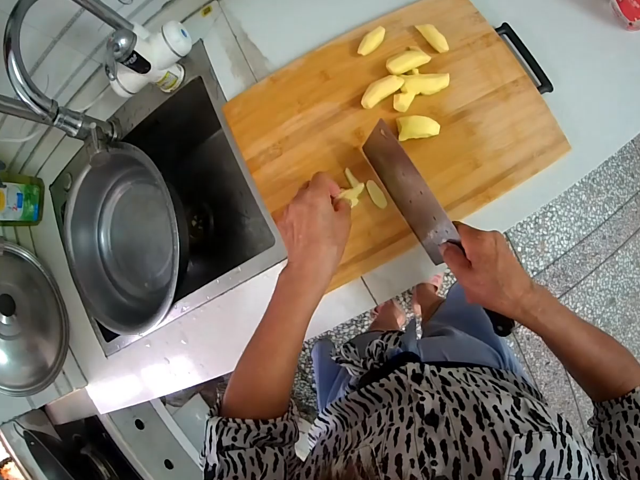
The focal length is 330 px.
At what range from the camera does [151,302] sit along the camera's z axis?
23.81 inches

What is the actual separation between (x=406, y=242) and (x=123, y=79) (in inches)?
19.22

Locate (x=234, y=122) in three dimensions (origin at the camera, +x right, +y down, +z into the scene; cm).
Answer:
(-12.5, -16.2, 43.3)

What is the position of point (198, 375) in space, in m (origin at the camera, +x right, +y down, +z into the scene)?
(-0.211, 0.231, 0.499)

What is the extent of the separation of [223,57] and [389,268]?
41.5cm

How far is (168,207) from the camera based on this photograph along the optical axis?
476mm

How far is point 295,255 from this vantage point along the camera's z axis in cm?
33.0

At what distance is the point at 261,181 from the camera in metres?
0.42

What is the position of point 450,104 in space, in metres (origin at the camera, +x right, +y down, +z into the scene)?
(0.162, -0.170, 0.365)

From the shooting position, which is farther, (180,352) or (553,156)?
(180,352)

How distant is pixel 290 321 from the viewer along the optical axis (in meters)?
0.31

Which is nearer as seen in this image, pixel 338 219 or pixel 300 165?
pixel 338 219

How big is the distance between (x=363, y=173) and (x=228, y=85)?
0.855ft

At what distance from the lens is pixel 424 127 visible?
361 mm

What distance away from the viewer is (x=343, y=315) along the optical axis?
0.43 m

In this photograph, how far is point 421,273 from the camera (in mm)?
411

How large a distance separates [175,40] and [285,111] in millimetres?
209

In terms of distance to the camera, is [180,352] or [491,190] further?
[180,352]

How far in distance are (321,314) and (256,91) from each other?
0.32 m

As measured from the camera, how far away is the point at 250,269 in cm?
46.0

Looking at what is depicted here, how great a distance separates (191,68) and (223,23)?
0.319 ft
